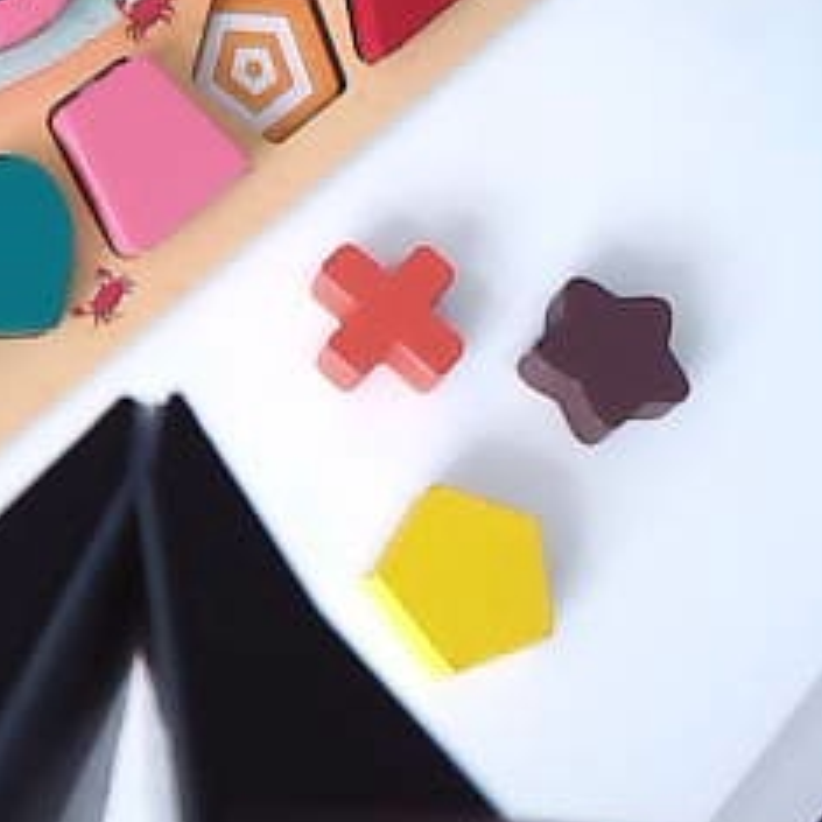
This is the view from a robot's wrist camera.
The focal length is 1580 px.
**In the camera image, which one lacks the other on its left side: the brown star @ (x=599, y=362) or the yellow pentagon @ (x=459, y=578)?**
the yellow pentagon

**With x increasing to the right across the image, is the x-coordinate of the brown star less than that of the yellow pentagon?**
no

